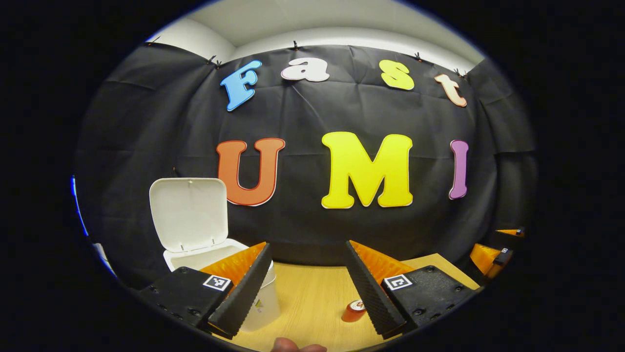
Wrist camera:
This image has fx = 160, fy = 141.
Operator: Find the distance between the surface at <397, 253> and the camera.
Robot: 51.8 centimeters.
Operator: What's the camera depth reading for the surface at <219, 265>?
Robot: Depth: 8.7 centimeters.
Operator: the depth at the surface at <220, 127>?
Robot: Estimated at 58.3 centimeters.
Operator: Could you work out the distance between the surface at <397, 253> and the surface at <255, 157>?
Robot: Somewhere around 73.3 centimeters.
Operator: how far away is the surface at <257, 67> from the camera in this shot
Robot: The camera is 59.0 centimeters from the surface at <257, 67>.
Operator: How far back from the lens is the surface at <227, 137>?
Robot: 57.7 centimeters or so.
